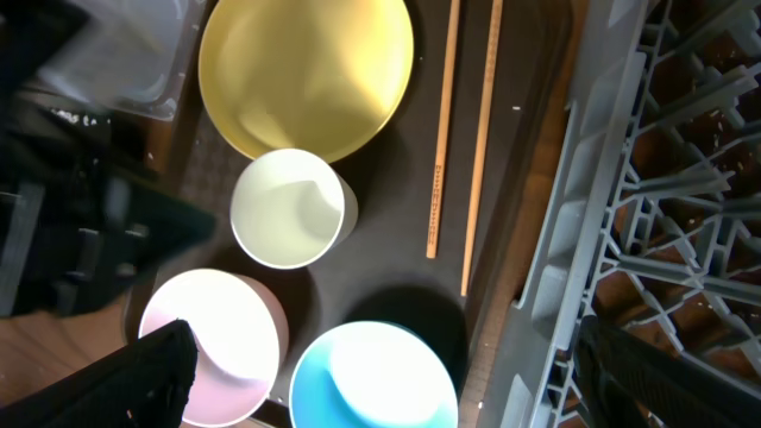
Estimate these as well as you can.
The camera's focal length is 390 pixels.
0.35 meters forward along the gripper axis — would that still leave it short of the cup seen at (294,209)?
No

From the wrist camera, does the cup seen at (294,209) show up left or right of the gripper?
Left

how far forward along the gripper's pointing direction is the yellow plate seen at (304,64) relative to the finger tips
0.281 meters

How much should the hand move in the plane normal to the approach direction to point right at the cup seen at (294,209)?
Left: 0.056 meters and down: 0.034 meters

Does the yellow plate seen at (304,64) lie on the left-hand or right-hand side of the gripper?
Left

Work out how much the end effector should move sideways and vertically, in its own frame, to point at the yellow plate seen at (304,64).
Left: 0.064 meters and up: 0.049 meters

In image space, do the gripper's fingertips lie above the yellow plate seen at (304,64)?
No

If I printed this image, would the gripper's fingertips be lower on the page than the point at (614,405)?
No

